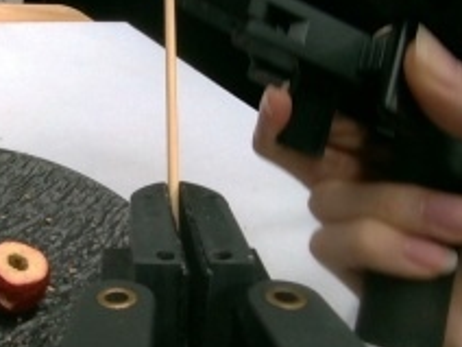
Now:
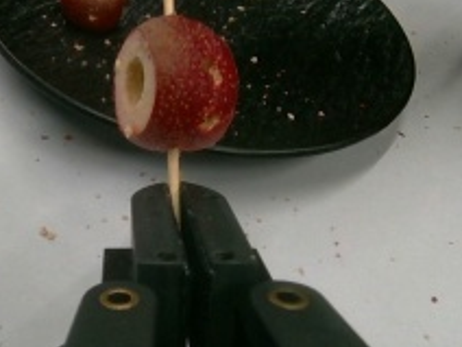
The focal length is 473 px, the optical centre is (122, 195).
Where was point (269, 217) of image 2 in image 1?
out of view
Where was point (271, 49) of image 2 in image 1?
out of view
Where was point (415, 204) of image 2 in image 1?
out of view
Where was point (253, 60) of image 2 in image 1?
out of view
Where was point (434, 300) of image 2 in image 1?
out of view
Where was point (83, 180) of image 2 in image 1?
out of view
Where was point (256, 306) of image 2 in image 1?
on the gripper
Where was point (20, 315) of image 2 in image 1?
out of view
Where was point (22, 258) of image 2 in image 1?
out of view
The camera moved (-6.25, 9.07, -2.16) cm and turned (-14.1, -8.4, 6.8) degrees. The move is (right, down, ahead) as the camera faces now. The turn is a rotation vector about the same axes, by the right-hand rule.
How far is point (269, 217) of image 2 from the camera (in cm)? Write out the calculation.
Same point in image 1: out of view, so can't triangulate
Depth ≈ 17.8 cm
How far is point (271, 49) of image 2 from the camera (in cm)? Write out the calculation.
Same point in image 1: out of view, so can't triangulate
Depth ≈ 23.3 cm
